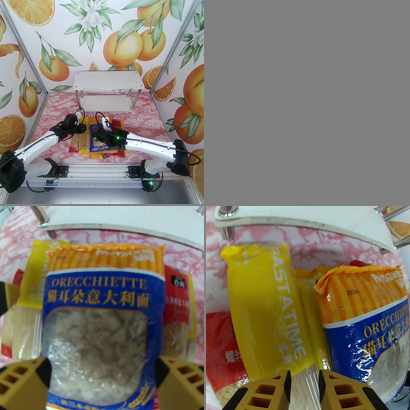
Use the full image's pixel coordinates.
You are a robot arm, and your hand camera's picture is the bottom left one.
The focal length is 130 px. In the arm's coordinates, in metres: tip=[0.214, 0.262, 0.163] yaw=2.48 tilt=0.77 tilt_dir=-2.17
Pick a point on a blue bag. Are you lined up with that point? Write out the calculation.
Blue bag: at (96, 335)
Where the gripper would land, going straight down: (107, 360)
Offset right in the picture ≈ -0.012 m
Offset up in the picture ≈ 0.028 m
Picture right, in the arm's axes = (cos(yaw), sin(yaw)) = (cos(2.48), sin(2.48)) = (-0.789, 0.614)
Picture up, in the arm's axes = (-sin(yaw), cos(yaw)) = (-0.614, -0.789)
Move = offset right × picture right + offset up × picture up = -0.012 × (-0.789, 0.614) + 0.028 × (-0.614, -0.789) = (-0.008, -0.029) m
Goal = tip + move = (0.214, 0.262) + (-0.008, -0.029) = (0.206, 0.233) m
Distance to move = √((-0.008)² + (-0.029)²) = 0.030 m
Lined up (within 0.02 m)? 0.030 ≥ 0.02, so no
